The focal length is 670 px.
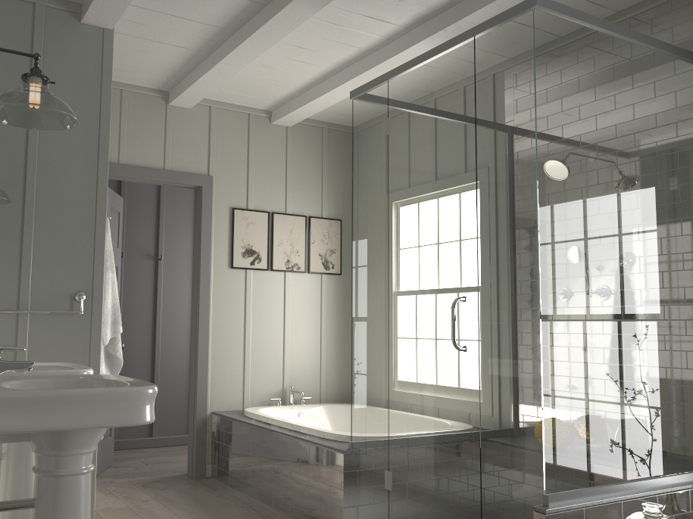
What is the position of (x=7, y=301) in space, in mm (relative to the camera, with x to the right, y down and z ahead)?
(-1660, 207, 3151)

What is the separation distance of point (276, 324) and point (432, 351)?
2.35 metres

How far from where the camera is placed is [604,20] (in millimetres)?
2862

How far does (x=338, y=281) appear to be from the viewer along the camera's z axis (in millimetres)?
5509

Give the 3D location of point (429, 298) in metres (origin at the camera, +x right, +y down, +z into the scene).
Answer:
(0.37, 0.17, 3.03)

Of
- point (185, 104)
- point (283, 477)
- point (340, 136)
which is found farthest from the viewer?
point (340, 136)

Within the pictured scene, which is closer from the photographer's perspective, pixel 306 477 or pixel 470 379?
pixel 470 379

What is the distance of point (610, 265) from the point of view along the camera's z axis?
109 inches

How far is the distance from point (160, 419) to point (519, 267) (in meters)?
4.23

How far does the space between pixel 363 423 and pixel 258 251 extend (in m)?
2.07

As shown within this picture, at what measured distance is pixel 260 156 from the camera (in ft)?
17.0

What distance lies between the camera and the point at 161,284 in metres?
5.96

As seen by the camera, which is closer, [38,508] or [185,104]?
[38,508]

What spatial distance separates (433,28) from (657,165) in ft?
4.61

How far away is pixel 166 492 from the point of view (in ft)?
14.0

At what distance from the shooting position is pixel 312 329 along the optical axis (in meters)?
5.33

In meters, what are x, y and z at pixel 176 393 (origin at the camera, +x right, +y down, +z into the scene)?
(-1.55, 1.22, 5.98)

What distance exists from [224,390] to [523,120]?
10.2 ft

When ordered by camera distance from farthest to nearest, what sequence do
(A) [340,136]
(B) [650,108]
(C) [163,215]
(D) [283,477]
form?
(C) [163,215]
(A) [340,136]
(D) [283,477]
(B) [650,108]

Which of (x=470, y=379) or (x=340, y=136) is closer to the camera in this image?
(x=470, y=379)

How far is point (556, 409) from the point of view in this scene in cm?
253

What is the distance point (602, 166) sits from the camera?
9.20 feet

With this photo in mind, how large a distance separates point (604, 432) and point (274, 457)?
6.57ft
